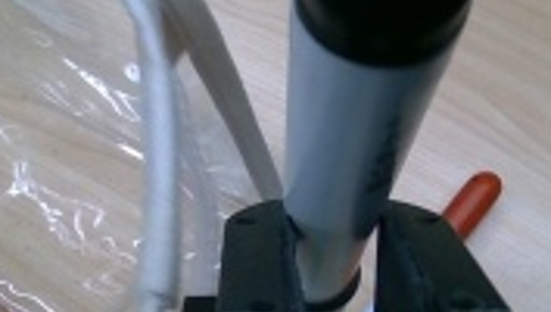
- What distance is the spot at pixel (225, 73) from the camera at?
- 20 centimeters.
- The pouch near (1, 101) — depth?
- 36 centimeters.
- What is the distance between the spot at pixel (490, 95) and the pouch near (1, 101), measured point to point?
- 25 centimeters.
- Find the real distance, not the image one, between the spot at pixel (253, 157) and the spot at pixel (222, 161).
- 8 centimeters.
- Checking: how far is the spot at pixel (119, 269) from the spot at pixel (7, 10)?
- 17 centimeters.
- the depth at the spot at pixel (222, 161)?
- 34 centimeters.
